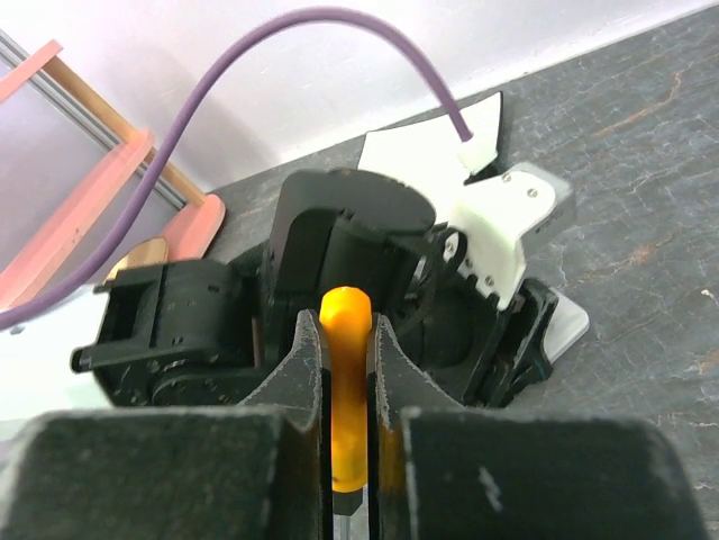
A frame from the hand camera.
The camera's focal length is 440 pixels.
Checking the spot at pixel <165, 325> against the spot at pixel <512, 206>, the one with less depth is the spot at pixel <165, 325>.
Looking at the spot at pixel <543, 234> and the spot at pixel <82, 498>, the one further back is the spot at pixel <543, 234>.
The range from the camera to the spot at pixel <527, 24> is 571 millimetres.
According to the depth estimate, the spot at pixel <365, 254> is 184 millimetres from the camera.
